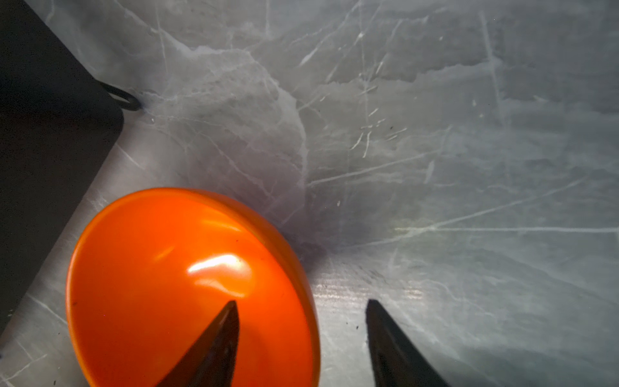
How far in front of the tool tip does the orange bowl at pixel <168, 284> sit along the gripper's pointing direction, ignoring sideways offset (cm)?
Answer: 2.3 cm
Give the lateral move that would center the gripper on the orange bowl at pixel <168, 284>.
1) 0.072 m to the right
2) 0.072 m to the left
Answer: 2
